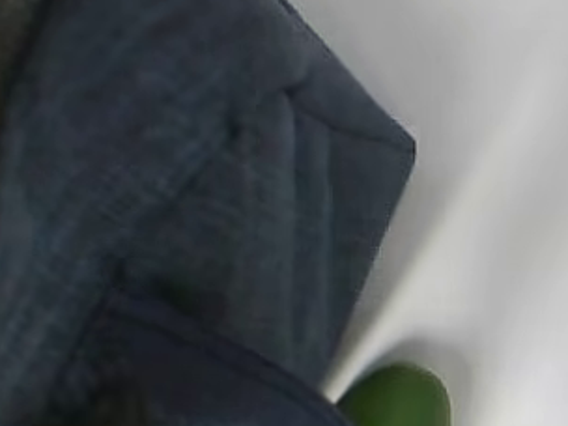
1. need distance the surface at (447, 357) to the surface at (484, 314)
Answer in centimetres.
1.8 centimetres
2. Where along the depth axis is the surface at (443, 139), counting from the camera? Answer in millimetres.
299 millimetres
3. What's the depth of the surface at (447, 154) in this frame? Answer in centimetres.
29.8 centimetres
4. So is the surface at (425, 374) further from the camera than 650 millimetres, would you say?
no
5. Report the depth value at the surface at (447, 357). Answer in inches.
11.4 inches
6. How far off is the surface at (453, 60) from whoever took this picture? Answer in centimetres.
30.2 centimetres
